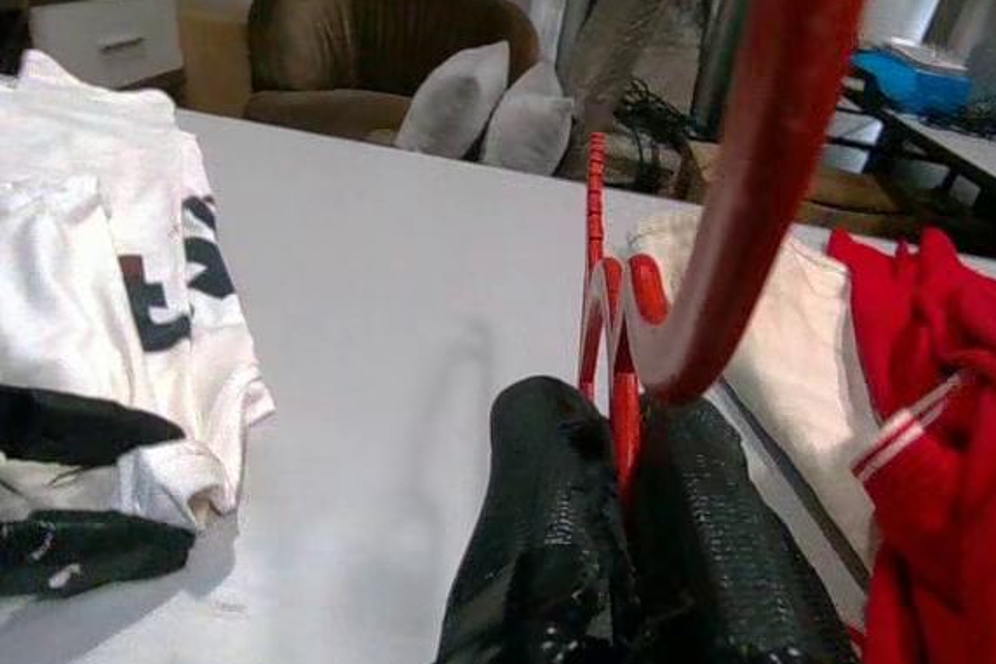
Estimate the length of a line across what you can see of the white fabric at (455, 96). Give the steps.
Physical span ≈ 12.3 cm
Edge pixels: (426, 81), (490, 115)
Apparent span = √((490 − 426)² + (115 − 81)²) = 72 px
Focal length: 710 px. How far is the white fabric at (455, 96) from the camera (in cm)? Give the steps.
Depth = focal length × physical span ÷ apparent span = 710 × 12.3 ÷ 72 = 121.3 cm
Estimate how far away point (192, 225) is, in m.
0.416
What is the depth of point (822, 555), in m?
0.276
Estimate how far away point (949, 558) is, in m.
0.212
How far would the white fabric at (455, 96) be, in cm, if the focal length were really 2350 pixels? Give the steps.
Depth = focal length × physical span ÷ apparent span = 2350 × 12.3 ÷ 72 = 401.5 cm
